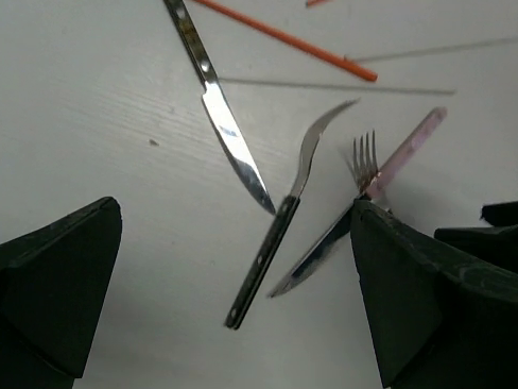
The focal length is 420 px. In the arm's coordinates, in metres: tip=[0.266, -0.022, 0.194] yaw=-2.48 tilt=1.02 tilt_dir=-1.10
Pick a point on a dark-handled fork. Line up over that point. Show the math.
Dark-handled fork: at (283, 222)
Spot straight below the gripper: (174, 206)
Offset right in the image ≈ 0.088 m
Offset up in the image ≈ -0.012 m
Image right, in the arm's axes = (cos(yaw), sin(yaw)) = (cos(-2.48), sin(-2.48)) = (-0.789, -0.614)
Image up, in the arm's axes = (-sin(yaw), cos(yaw)) = (0.614, -0.789)
Move = offset right * image right + offset up * image up = 0.088 * (-0.789, -0.614) + (-0.012) * (0.614, -0.789) = (-0.077, -0.045) m
Target = tip + move = (0.266, -0.022) + (-0.077, -0.045) = (0.189, -0.067) m
Length of the move = sqrt((-0.077)^2 + (-0.045)^2) = 0.089 m
Already lined up (within 0.02 m)? 0.089 >= 0.02, so no
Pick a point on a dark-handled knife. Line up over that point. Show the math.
Dark-handled knife: at (204, 78)
Spot straight below the gripper: (174, 206)
Offset right in the image ≈ 0.020 m
Offset up in the image ≈ 0.102 m
Image right, in the arm's axes = (cos(yaw), sin(yaw)) = (cos(-2.48), sin(-2.48)) = (-0.789, -0.614)
Image up, in the arm's axes = (-sin(yaw), cos(yaw)) = (0.614, -0.789)
Move = offset right * image right + offset up * image up = 0.020 * (-0.789, -0.614) + 0.102 * (0.614, -0.789) = (0.047, -0.093) m
Target = tip + move = (0.266, -0.022) + (0.047, -0.093) = (0.313, -0.115) m
Length of the move = sqrt(0.047^2 + (-0.093)^2) = 0.104 m
Already lined up (within 0.02 m)? 0.104 >= 0.02, so no
